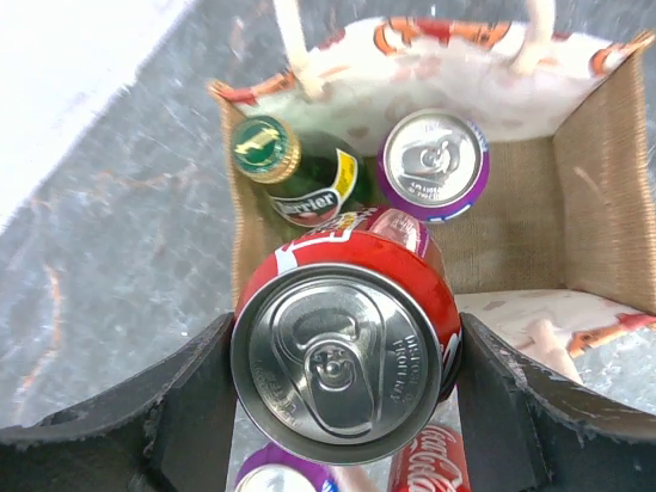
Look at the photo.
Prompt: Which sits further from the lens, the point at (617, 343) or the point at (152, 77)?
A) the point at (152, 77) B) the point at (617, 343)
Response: A) the point at (152, 77)

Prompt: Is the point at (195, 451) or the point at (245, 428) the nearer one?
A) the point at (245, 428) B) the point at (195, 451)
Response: B) the point at (195, 451)

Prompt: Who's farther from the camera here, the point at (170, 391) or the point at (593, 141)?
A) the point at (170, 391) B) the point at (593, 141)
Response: B) the point at (593, 141)

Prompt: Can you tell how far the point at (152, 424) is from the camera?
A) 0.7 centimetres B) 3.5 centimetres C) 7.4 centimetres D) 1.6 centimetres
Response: C) 7.4 centimetres

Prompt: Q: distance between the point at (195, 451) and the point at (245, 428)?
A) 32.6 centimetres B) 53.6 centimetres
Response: A) 32.6 centimetres

